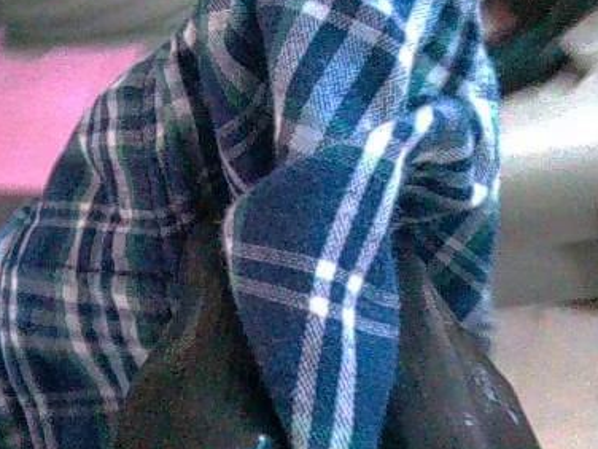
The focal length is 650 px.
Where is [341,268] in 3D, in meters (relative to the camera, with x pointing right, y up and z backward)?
(0.004, -0.004, -0.062)

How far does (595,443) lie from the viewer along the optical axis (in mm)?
874

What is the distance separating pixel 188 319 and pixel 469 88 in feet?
0.16

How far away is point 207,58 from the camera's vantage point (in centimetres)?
8.8

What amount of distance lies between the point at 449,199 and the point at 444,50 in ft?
0.07

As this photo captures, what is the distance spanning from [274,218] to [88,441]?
6.6cm

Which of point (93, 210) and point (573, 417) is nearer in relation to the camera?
point (93, 210)

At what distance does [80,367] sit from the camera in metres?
0.11

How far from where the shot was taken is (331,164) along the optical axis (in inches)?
2.58

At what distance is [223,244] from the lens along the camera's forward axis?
6.8 centimetres

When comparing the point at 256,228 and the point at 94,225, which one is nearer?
the point at 256,228

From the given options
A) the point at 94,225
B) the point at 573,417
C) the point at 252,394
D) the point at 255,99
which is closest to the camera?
the point at 252,394

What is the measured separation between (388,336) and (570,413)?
93.7cm

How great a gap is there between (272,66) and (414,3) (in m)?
0.02

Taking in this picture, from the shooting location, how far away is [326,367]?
0.194 feet

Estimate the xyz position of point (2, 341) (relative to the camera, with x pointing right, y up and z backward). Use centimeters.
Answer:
(-5.2, -2.0, -11.1)

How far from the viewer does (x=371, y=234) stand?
0.07 metres

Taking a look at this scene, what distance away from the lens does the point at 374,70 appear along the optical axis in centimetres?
7.4

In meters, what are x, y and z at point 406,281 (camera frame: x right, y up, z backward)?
(0.012, -0.006, -0.072)

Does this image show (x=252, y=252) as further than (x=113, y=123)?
No

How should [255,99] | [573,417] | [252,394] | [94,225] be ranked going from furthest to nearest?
[573,417]
[94,225]
[255,99]
[252,394]

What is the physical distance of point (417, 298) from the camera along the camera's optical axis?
0.229 feet

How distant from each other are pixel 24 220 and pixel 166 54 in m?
0.04
